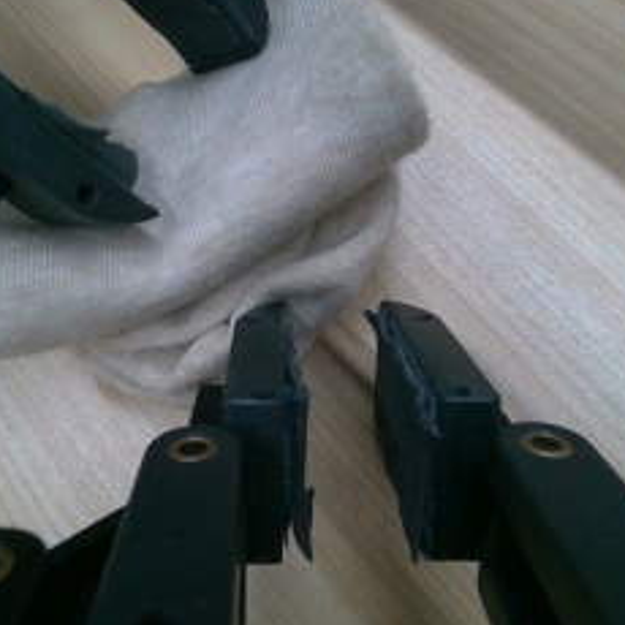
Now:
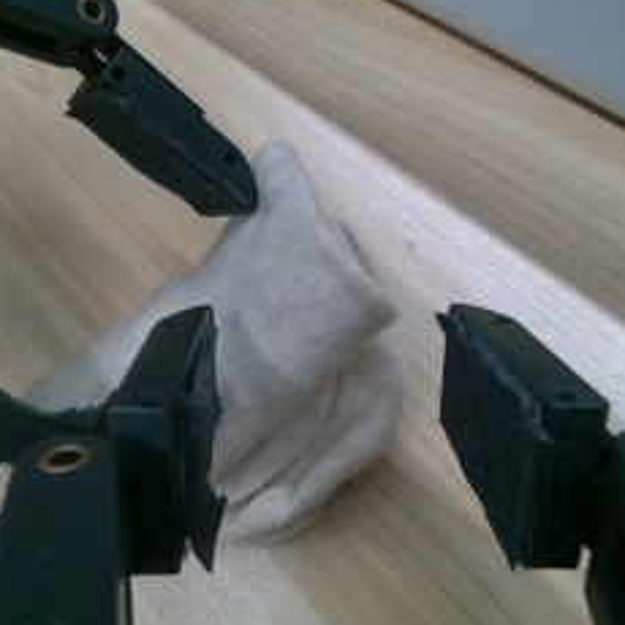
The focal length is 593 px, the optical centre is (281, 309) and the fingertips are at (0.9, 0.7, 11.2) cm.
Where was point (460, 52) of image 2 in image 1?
out of view
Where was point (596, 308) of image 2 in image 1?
[608, 176]
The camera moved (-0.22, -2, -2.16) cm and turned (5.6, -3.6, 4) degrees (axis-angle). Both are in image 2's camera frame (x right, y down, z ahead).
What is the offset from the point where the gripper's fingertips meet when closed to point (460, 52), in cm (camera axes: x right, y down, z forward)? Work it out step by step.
In image 1: out of view, so can't triangulate
Depth by eye: about 17.4 cm
Right of the camera = (x - centre x) * depth / focal length = (460 - 281) * 17.4 / 593 = 5.3 cm
Down from the camera = (y - centre y) * depth / focal length = (52 - 309) * 17.4 / 593 = -7.5 cm
From the fingertips = (right, down, depth) - fingertips = (5.3, -7.5, 17.4) - (0.9, 0.7, 11.2) = (4.4, -8.2, 6.2) cm
Between the fingers? no
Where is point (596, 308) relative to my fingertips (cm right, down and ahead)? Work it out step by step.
In image 1: (608, 176)
Lens distortion: small
With the camera's turn undone = (608, 176) rotated by (-5.6, 3.6, -4) degrees = (643, 208)
Shift in y = 208 - 308 = -100 px
Pixels from centre = 208 - 309 = -101 px
Depth = (focal length * move down - pixels from centre * move ahead) / shift = (593 * (-2) - (-101) * (-2.16)) / (-100) = (-1186 - 218.16) / (-100) = -1404.16 / (-100) = 14.0 cm
Right of the camera = (x - centre x) * depth / focal length = (596 - 281) * 14.0 / 593 = 7.4 cm
Down from the camera = (y - centre y) * depth / focal length = (308 - 309) * 14.0 / 593 = 0.0 cm
From the fingertips = (right, down, depth) - fingertips = (7.4, 0.0, 14.0) - (0.9, 0.7, 11.2) = (6.5, -0.7, 2.8) cm
Between the fingers? no
